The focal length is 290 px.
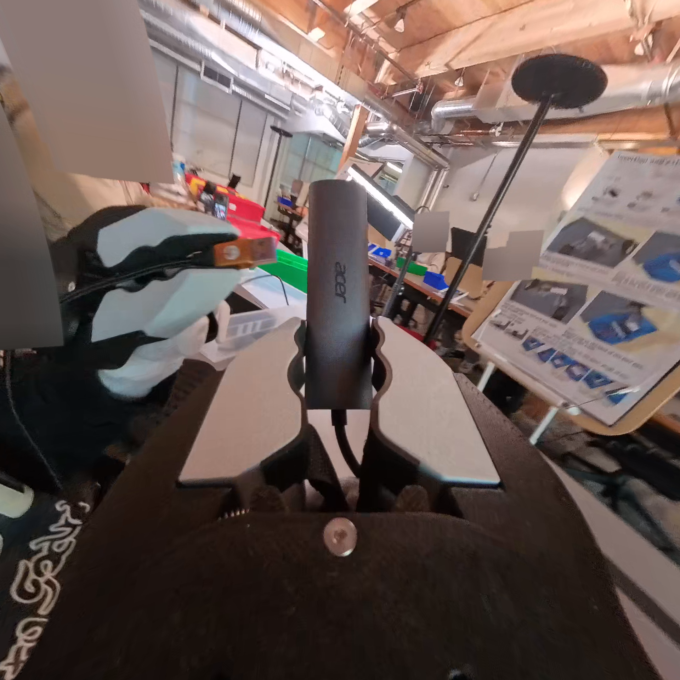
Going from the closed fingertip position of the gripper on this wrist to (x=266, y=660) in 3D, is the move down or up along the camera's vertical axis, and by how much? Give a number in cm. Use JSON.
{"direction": "down", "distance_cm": 5.0}

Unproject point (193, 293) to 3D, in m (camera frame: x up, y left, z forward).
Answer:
(0.022, 0.069, 0.134)

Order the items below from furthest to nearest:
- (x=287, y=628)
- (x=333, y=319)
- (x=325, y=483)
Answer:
(x=325, y=483) > (x=333, y=319) > (x=287, y=628)

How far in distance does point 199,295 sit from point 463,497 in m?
0.131

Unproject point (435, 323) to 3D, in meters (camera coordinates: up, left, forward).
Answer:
(0.107, -0.618, 1.854)

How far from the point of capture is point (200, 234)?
0.448ft

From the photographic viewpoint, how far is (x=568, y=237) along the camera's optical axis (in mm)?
567

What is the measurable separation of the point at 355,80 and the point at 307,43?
813 mm

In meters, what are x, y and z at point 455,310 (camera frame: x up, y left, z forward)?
(0.205, -0.804, 1.977)

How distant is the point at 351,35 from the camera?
417.5 cm

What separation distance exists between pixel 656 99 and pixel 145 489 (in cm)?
394.9

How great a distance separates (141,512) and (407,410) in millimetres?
64

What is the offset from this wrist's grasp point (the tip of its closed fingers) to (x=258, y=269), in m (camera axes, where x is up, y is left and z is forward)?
(0.182, 0.219, 0.626)

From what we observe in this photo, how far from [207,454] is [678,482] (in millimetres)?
2158

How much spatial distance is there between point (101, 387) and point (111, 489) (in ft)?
0.709

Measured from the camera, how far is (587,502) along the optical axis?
53.7 centimetres

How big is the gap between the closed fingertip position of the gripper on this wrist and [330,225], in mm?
47

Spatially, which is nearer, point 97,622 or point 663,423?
point 97,622

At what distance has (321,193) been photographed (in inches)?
5.38

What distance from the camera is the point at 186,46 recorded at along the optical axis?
4921 millimetres

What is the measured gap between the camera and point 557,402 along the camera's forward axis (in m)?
0.493

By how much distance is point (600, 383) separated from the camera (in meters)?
0.468

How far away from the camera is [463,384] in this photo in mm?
89

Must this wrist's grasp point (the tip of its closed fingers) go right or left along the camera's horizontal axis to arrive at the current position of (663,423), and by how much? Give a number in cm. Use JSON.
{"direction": "right", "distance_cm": 136.1}

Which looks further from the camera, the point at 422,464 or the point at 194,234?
the point at 194,234

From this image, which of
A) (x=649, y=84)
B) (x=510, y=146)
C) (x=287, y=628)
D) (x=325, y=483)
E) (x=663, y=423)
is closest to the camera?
(x=287, y=628)

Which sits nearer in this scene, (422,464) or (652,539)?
(422,464)
